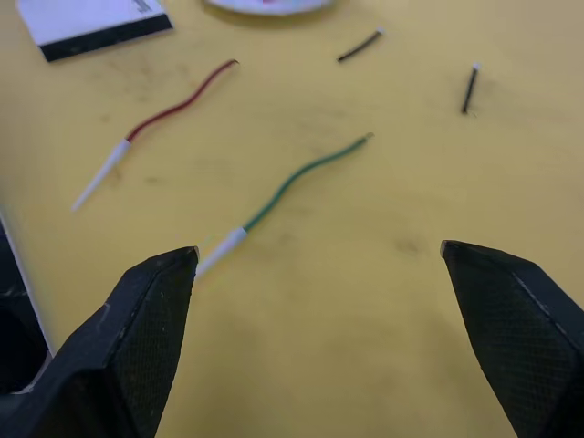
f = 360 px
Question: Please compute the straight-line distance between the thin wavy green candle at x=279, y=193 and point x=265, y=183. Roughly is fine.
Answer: 1 centimetre

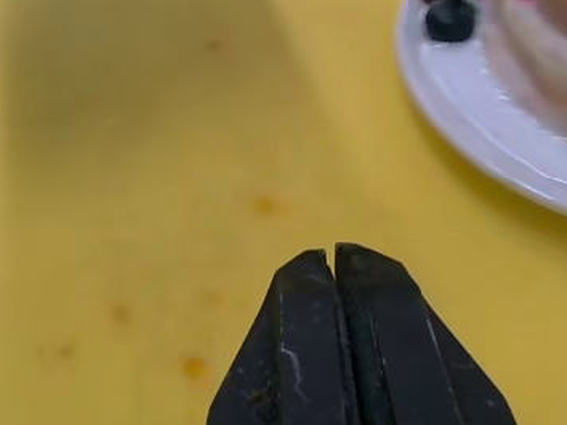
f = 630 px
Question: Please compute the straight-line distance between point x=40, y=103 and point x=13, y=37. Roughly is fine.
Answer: 3 centimetres

